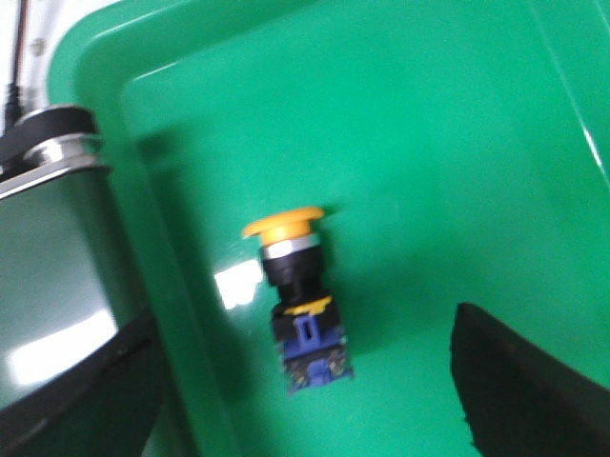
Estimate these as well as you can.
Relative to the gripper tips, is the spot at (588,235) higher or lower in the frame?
higher
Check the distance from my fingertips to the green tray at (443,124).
approx 17 centimeters
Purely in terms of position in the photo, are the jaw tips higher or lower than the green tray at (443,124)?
lower
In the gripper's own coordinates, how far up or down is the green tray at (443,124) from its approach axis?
up by 3 centimeters
